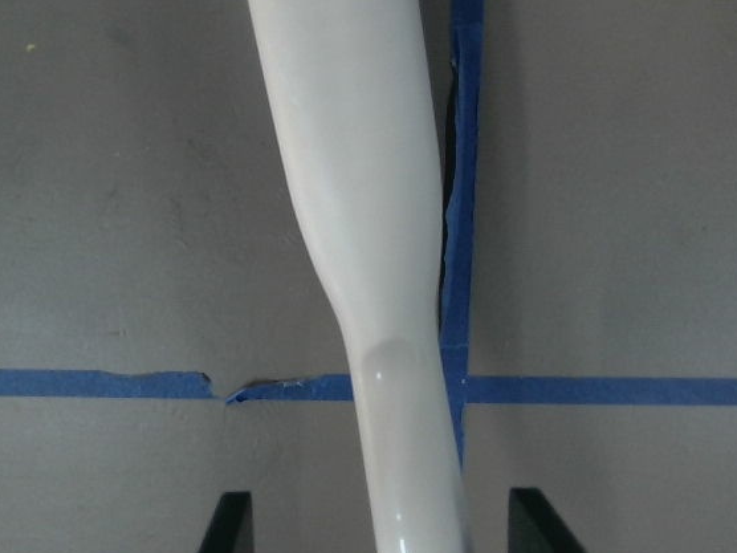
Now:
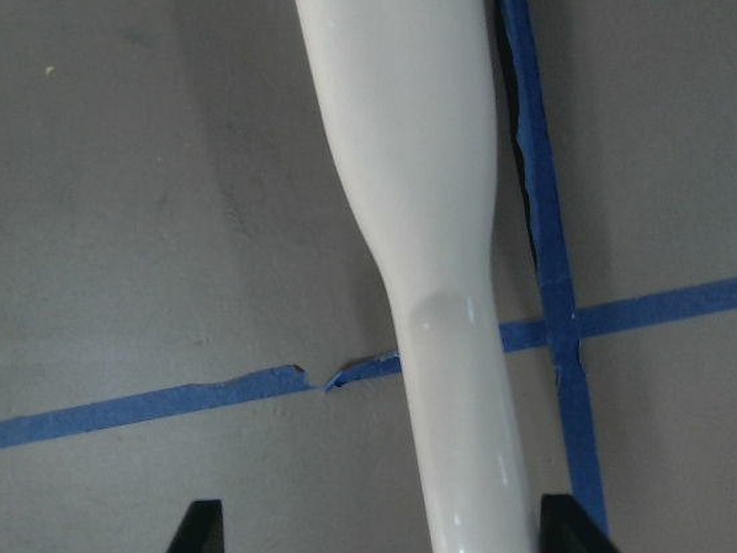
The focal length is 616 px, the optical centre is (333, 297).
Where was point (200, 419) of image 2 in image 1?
[101, 406]
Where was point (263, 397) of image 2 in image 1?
[166, 397]
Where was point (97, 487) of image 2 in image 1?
out of view
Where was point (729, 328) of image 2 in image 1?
[594, 420]
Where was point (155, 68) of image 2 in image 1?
[132, 70]
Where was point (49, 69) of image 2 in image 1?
[30, 47]
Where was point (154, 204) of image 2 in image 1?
[102, 195]
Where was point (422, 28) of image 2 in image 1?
[372, 106]
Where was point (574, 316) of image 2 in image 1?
[464, 381]
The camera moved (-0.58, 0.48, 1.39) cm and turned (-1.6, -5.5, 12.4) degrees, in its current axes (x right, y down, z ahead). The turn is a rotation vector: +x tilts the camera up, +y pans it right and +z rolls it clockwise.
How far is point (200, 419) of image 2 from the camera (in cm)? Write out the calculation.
Match in image 1: (101, 406)
Lens distortion: small
Corrected for the turn = (101, 406) rotated by (1.6, 5.5, -12.4) degrees = (193, 425)
Shift in x = 193 − 200 = -7 px, too small to triangulate
Depth by eye ≈ 21.1 cm
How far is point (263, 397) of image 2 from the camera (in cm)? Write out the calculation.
Match in image 1: (166, 397)
Lens distortion: small
Corrected for the turn = (166, 397) rotated by (1.6, 5.5, -12.4) degrees = (251, 404)
Shift in x = 251 − 263 = -12 px
Pixels from centre = 251 − 333 = -82 px
Depth = (focal length × move right − pixels from centre × move ahead) ÷ shift = (616 × (-0.58) − (-82) × 1.39) ÷ (-12) = (-357.28 − (-113.98)) ÷ (-12) = -243.3 ÷ (-12) = 20.3 cm
